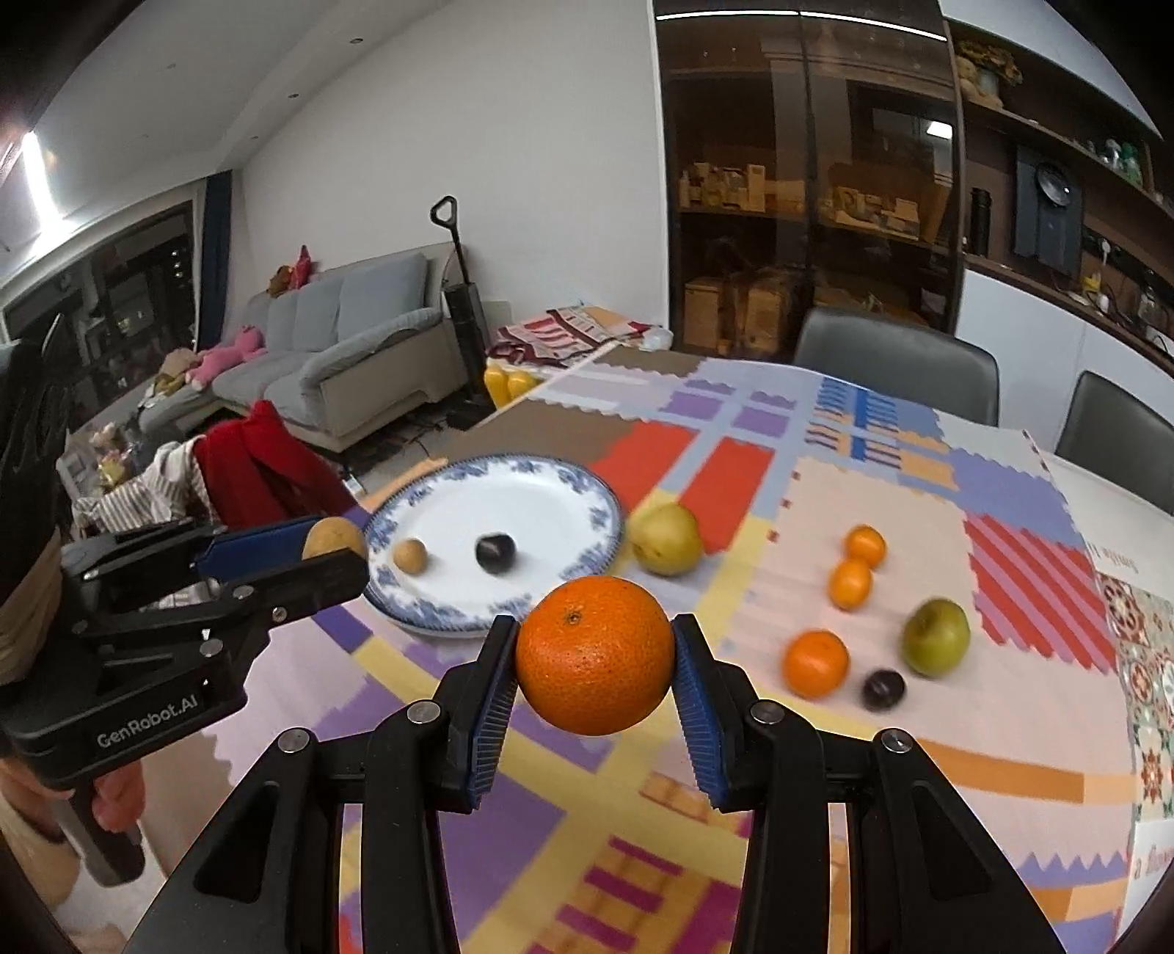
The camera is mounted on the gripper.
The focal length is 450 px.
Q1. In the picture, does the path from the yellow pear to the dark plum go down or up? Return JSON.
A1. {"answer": "down"}

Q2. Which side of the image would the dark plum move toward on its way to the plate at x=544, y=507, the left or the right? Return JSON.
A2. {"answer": "left"}

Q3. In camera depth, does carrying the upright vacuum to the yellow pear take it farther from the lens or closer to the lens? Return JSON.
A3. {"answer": "closer"}

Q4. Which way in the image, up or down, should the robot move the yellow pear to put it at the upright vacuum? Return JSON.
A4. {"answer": "up"}

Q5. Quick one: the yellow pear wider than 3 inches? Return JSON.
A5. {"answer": false}

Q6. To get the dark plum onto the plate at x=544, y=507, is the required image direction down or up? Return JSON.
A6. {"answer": "up"}

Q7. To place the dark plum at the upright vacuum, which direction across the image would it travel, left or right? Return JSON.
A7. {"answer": "left"}

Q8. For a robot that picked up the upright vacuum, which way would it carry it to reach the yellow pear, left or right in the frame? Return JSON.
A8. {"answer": "right"}

